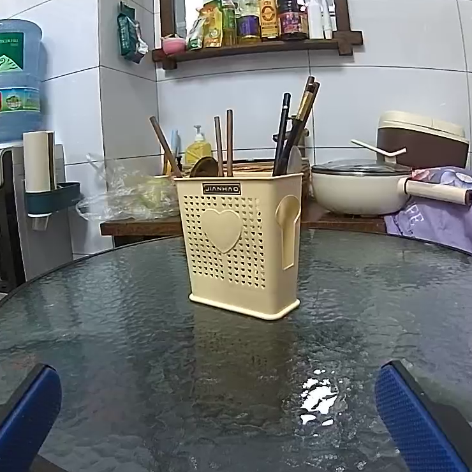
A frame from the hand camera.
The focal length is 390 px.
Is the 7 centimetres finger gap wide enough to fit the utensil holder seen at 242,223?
no

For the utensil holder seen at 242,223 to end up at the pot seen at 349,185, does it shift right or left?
right

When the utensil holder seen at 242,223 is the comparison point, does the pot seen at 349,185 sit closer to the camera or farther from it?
farther

